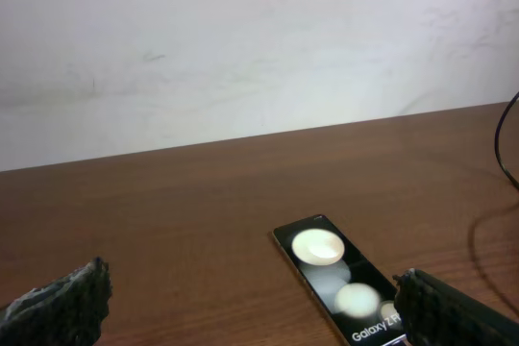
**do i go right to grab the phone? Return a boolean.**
true

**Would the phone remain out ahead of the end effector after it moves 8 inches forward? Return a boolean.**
false

